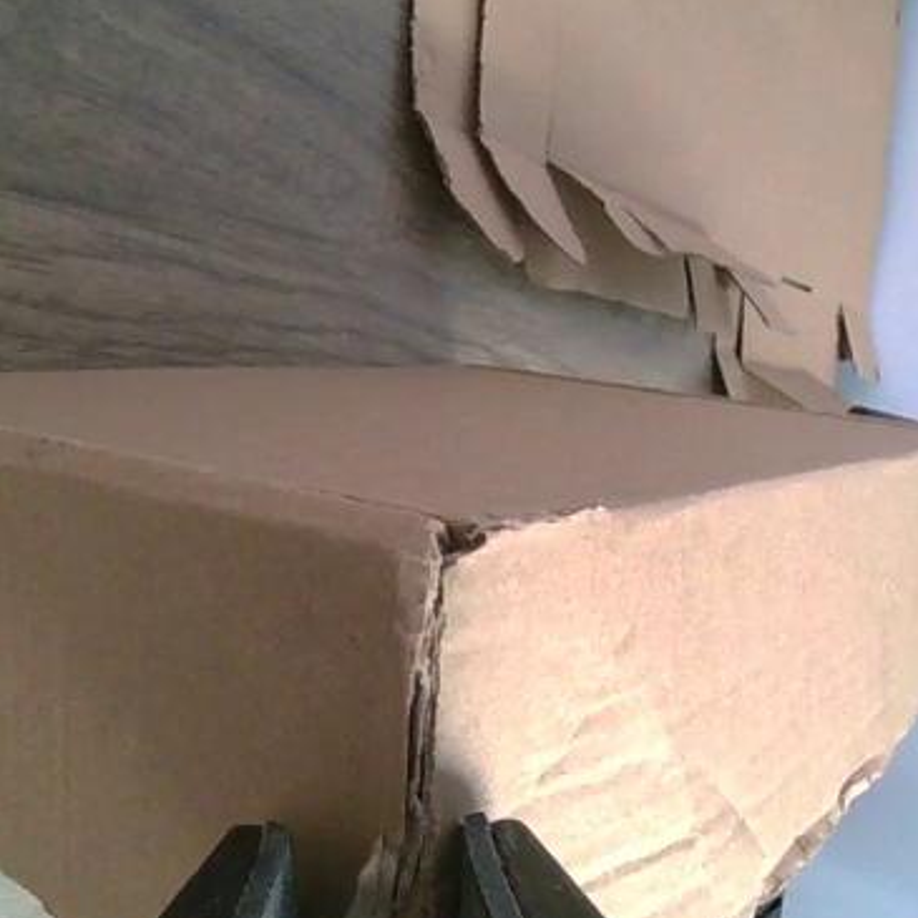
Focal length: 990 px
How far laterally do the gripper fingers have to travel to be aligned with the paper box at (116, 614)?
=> About 1.1 inches left, I think.
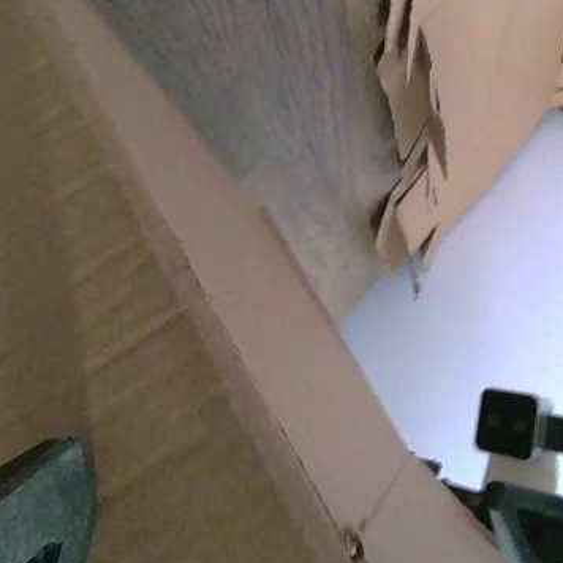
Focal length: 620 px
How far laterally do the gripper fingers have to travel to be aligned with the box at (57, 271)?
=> About 1.9 inches left, I think.
